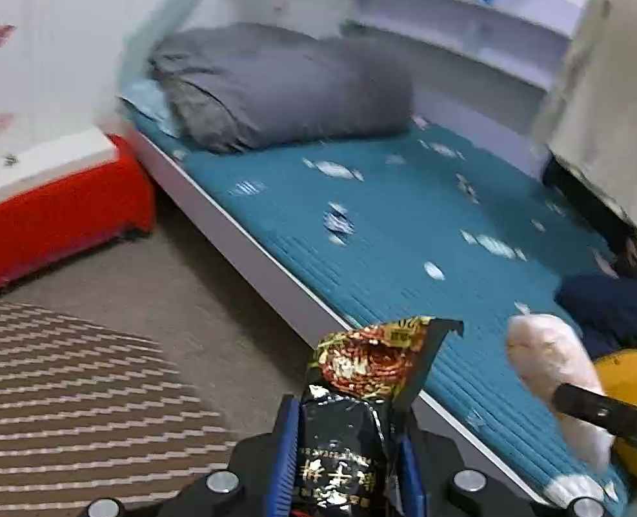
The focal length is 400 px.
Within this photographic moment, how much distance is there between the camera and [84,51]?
1.15 m

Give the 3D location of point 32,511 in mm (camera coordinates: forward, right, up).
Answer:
(143, -164, -132)

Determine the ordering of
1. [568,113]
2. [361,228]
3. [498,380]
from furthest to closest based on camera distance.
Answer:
1. [361,228]
2. [568,113]
3. [498,380]

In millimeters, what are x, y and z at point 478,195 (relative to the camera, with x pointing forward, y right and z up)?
(1188, 506, 211)

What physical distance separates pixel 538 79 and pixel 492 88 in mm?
228

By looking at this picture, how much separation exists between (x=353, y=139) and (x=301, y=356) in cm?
77.2

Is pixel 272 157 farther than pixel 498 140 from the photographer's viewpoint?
No

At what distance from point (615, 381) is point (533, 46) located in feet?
4.27

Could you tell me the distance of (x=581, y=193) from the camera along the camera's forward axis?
3.577 feet

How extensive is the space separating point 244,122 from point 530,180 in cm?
110.3

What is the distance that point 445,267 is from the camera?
0.84 m

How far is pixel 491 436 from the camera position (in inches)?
20.62

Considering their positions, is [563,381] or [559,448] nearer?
[563,381]

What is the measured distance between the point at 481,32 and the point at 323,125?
2.712ft

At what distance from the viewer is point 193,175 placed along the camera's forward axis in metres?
1.05

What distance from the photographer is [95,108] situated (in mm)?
1315

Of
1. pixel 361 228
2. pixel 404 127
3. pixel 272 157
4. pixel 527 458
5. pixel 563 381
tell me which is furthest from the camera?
pixel 404 127

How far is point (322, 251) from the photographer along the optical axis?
824mm

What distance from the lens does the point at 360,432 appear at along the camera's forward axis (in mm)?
102

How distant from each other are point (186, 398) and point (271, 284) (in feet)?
2.11

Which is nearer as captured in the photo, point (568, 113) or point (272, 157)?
point (568, 113)

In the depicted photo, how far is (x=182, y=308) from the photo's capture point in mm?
1200

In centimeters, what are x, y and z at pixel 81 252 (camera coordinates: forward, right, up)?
(132.7, -90.6, 4.8)
